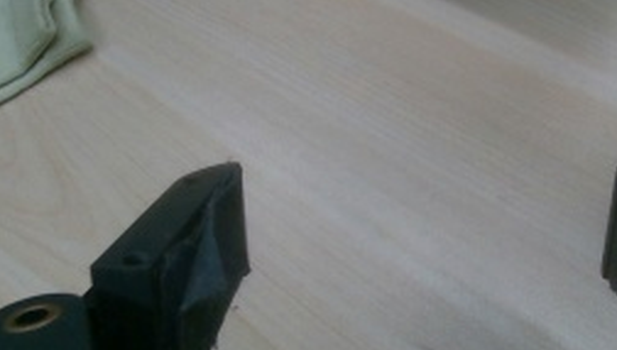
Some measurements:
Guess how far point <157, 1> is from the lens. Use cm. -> approximately 22.4cm
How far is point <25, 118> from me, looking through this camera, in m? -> approximately 0.203m
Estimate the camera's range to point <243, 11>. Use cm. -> approximately 21.2cm
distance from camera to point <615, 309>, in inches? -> approximately 5.1in
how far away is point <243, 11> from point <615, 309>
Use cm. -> approximately 16.6cm
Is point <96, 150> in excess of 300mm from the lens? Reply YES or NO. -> NO
